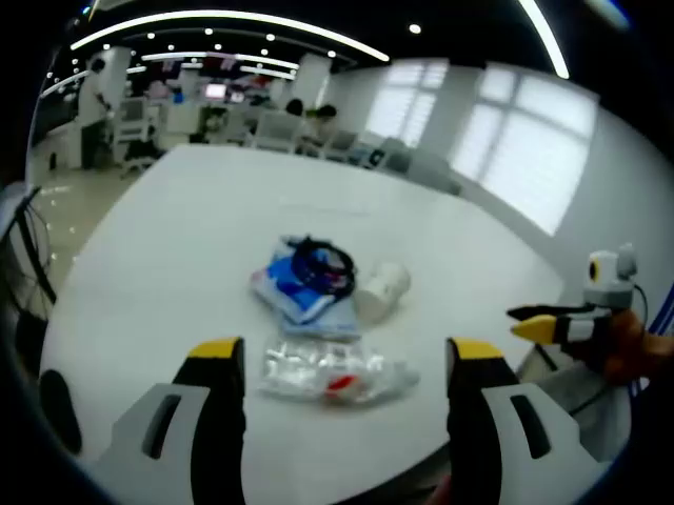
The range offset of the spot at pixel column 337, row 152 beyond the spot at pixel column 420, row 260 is 6.8 feet.
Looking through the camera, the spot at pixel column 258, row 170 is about 2.3 feet away.
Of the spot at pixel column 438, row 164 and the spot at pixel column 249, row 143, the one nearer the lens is the spot at pixel column 438, row 164.
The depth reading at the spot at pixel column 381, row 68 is 12.4 feet.
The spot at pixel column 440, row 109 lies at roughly 8.8 feet from the camera.
